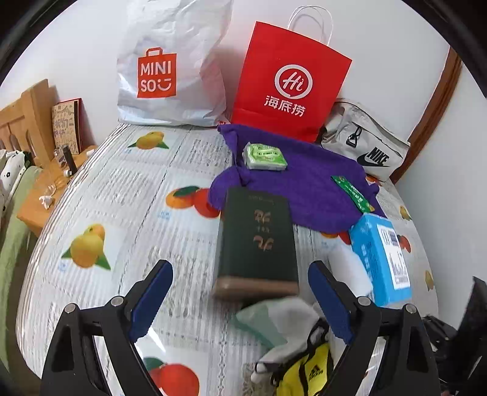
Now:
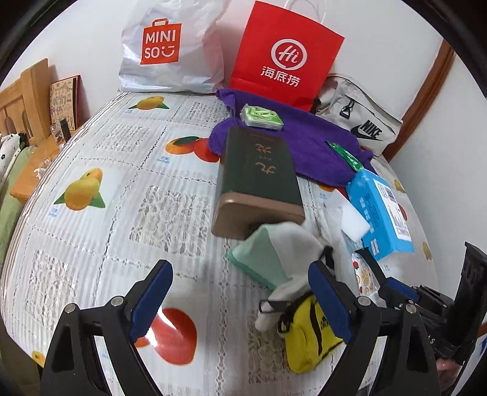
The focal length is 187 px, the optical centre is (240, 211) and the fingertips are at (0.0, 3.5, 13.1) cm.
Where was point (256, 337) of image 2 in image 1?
[250, 385]
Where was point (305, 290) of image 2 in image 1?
[297, 352]
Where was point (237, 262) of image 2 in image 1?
[237, 321]
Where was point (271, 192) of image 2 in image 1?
[266, 272]
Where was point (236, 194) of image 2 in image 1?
[232, 279]
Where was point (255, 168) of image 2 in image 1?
[252, 245]
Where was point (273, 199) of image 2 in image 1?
[269, 279]
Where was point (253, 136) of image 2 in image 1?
[252, 199]
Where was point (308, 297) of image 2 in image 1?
[299, 359]
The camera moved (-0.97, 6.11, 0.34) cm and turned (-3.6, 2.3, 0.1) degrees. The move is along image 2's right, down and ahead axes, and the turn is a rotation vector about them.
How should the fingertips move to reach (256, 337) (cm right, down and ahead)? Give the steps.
In image 1: (250, 385)
Lens distortion: too large to triangulate
Estimated depth ≈ 14.3 cm
Right of the camera ≈ 1.5 cm
Down from the camera ≈ 11.5 cm
Offset = (right, down, depth) - fingertips = (1.5, 11.5, 14.3) - (0.0, 3.5, 13.1) = (1.5, 8.0, 1.2) cm
Between the fingers? no
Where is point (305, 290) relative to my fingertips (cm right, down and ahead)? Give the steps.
In image 1: (297, 352)
Lens distortion: too large to triangulate
Estimated depth ≈ 13.9 cm
Right of the camera ≈ 5.4 cm
Down from the camera ≈ 6.5 cm
Offset = (right, down, depth) - fingertips = (5.4, 6.5, 13.9) - (0.0, 3.5, 13.1) = (5.4, 3.0, 0.8) cm
Between the fingers? no
